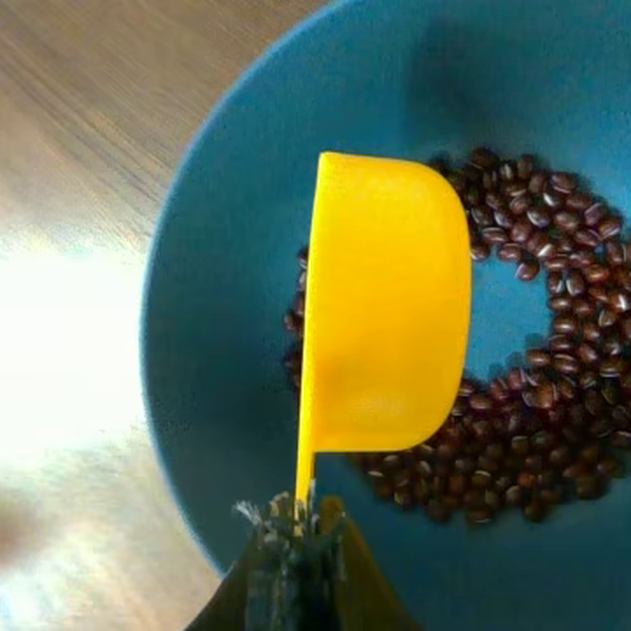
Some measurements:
> How far back from the lens is the yellow scoop?
around 10.1 cm
> Guess the length of the yellow scoop.
around 5.7 cm
